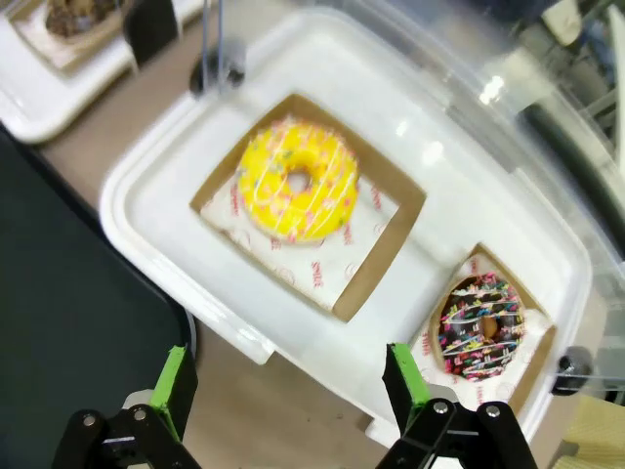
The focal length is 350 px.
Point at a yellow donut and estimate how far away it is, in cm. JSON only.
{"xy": [296, 146], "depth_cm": 25.2}
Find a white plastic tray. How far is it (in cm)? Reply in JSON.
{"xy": [317, 54], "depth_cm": 32.1}
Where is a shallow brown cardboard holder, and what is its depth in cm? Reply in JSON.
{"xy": [378, 170], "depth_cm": 28.5}
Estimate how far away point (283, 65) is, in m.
0.31
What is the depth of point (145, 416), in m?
0.08
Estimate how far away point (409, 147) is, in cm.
32.3
